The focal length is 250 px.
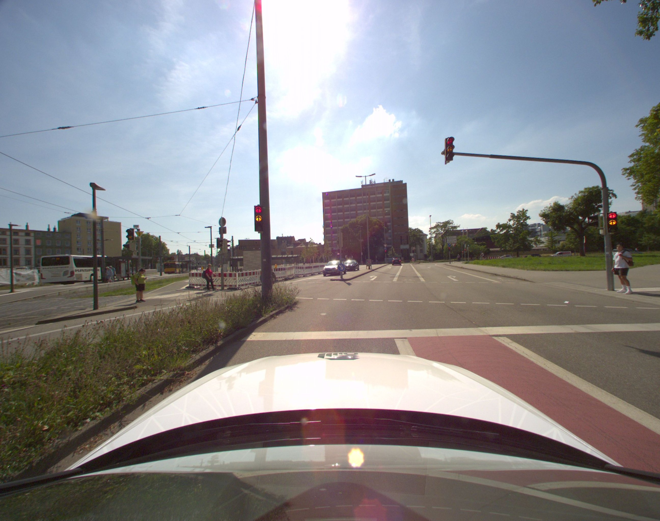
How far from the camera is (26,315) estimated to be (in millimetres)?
9128

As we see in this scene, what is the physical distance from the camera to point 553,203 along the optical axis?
137ft

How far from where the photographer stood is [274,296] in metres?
7.97

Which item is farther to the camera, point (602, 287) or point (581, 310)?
point (602, 287)

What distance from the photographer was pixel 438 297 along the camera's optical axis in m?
9.55

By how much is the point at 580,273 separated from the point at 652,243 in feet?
249

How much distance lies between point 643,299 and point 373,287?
9.58 metres

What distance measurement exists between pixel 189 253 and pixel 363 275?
58810 millimetres

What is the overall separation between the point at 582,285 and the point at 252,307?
49.0ft

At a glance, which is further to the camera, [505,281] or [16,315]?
[505,281]

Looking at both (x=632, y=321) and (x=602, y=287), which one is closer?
(x=632, y=321)

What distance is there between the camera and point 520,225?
7823 centimetres

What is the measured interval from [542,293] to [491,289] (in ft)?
6.07

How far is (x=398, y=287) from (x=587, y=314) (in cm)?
742

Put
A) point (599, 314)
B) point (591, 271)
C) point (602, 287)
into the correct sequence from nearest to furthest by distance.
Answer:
point (599, 314) < point (602, 287) < point (591, 271)

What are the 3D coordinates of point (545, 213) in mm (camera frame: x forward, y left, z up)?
(42452, -36219, 7728)

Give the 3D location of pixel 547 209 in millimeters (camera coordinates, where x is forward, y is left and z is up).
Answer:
(42872, -36991, 8534)

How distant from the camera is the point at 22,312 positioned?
9.90 metres

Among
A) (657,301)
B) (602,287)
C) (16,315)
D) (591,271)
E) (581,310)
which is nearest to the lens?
(581,310)

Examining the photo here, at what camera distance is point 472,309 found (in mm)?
7172

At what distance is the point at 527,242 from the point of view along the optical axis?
74849mm

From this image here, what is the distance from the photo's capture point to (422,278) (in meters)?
17.8

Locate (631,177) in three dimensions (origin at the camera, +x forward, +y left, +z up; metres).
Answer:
(27.67, -33.28, 8.96)
